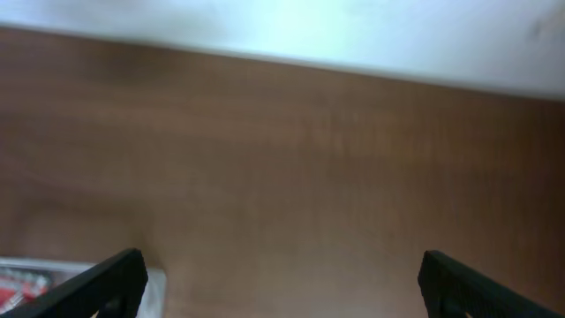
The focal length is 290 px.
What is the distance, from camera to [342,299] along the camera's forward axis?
397 millimetres

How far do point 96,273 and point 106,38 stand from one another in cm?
53.6

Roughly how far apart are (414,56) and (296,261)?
36.1 centimetres

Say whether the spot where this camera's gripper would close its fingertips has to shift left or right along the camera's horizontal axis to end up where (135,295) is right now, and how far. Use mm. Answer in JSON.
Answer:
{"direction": "left", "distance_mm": 45}

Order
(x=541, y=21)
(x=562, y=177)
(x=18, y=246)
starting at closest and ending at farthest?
(x=541, y=21), (x=18, y=246), (x=562, y=177)

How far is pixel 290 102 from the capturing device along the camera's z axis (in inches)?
18.55

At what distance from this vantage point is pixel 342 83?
1.591 feet

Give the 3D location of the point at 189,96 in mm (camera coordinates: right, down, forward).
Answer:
(-147, -100, 465)

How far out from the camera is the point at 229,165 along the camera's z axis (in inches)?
17.26

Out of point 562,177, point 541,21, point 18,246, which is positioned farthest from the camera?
point 562,177

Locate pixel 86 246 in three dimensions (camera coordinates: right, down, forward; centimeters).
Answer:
(-27.2, 12.3, 39.9)

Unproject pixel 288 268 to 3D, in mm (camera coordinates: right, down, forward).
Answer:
(12, 156, 404)

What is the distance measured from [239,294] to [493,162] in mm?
445

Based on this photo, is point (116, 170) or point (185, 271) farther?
point (116, 170)

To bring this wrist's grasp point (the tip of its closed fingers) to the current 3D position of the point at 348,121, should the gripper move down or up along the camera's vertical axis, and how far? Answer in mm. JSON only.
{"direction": "up", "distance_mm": 95}

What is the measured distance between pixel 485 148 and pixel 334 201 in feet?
0.89

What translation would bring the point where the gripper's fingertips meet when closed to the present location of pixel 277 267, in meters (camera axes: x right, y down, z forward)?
(-0.003, 0.119, 0.309)

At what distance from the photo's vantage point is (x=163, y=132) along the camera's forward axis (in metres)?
0.45

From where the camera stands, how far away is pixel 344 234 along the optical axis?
0.42 m

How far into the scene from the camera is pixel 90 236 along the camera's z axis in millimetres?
403

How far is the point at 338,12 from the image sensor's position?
37.9cm

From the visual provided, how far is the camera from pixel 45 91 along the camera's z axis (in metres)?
0.46

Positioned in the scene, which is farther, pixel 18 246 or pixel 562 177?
pixel 562 177

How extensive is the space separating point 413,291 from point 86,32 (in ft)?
2.15

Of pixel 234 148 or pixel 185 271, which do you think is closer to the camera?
pixel 185 271

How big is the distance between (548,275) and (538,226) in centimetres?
6.9

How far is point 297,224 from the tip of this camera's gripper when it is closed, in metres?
0.33
